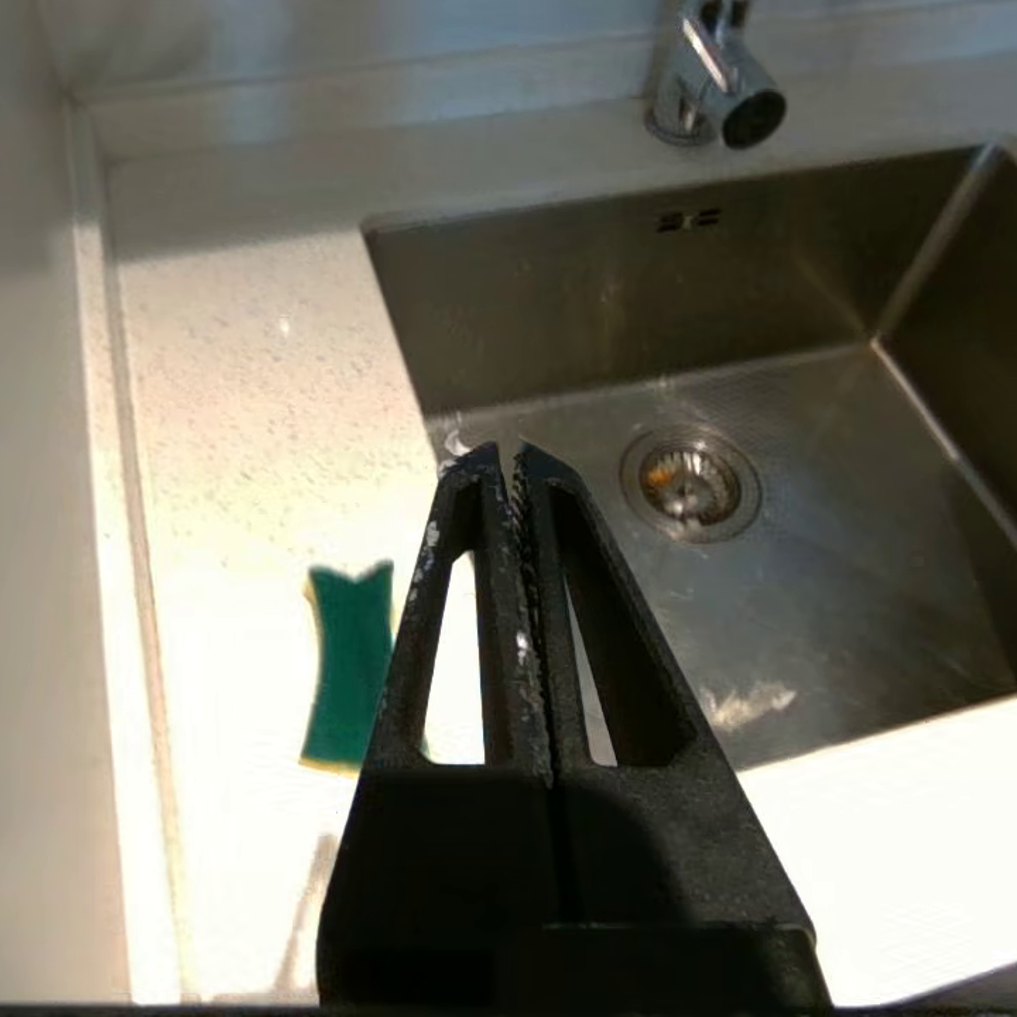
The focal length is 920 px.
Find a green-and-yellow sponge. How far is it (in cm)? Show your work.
Position in the image: (348, 664)
Edge pixels: (344, 772), (349, 575)
Size in pixels = sqrt((349 - 344)^2 + (772 - 575)^2) = 197 px
Real size ≈ 9.1 cm
Distance from the camera = focal length * real size / size in pixels = 920 * 9.1 / 197 = 42.5 cm
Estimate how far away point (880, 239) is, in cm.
74.7
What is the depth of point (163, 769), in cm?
35.9
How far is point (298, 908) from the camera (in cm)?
36.1
